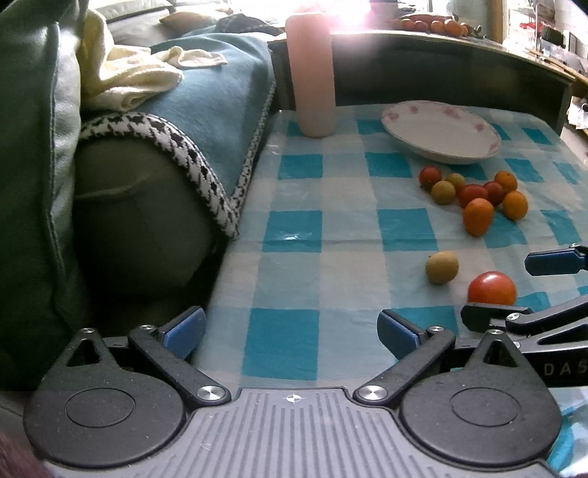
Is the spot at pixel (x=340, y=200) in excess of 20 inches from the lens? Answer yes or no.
no

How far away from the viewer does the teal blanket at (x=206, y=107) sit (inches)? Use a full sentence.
In this image, the depth of the teal blanket at (x=206, y=107) is roughly 8.3 inches.

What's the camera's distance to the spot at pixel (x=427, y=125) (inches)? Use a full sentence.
The z-distance from the camera to the spot at pixel (x=427, y=125) is 13.6 inches.

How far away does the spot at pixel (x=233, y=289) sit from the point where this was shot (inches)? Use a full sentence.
From the lens, the spot at pixel (x=233, y=289) is about 8.8 inches away.

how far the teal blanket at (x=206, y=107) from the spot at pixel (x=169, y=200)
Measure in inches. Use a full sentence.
Taking depth into account, the teal blanket at (x=206, y=107) and the spot at pixel (x=169, y=200) are 3.8 inches apart.

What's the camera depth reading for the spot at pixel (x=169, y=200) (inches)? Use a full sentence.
In this image, the depth of the spot at pixel (x=169, y=200) is roughly 7.0 inches.

